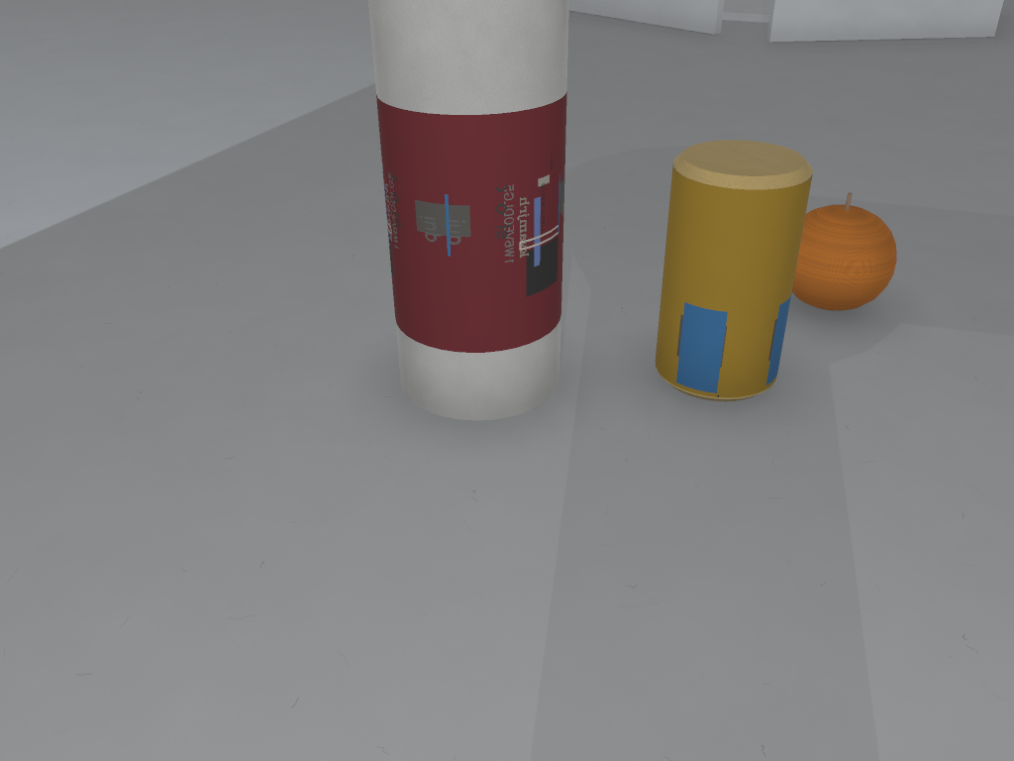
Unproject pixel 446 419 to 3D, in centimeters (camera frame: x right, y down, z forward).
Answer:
(-3.1, 2.0, 45.2)

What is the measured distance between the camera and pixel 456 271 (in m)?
0.408

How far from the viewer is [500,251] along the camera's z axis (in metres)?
0.404

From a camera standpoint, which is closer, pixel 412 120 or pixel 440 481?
pixel 412 120

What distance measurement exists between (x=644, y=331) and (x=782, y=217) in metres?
0.138

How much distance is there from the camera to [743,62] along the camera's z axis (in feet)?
3.866

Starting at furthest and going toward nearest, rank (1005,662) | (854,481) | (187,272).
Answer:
(187,272), (854,481), (1005,662)

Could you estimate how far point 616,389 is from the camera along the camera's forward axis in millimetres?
475

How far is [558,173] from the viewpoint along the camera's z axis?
1.344 feet

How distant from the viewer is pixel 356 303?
56.7cm

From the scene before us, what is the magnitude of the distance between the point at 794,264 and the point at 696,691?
0.733ft

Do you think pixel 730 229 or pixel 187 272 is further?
pixel 187 272

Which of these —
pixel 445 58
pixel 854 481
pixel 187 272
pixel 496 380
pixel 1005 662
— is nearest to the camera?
pixel 1005 662

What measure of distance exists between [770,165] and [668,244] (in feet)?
0.202

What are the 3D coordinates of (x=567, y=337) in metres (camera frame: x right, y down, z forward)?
(0.036, -0.026, 0.526)

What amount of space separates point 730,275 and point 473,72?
0.156m

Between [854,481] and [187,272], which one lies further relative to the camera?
[187,272]

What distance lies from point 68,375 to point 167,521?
0.160 m

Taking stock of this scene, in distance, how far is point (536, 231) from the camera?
0.409 meters

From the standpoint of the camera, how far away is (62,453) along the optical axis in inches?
16.91

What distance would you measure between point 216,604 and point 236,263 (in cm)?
34.0

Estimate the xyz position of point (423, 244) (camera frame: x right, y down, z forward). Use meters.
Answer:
(-0.039, -0.063, 0.407)

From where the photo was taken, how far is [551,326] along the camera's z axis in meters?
0.446
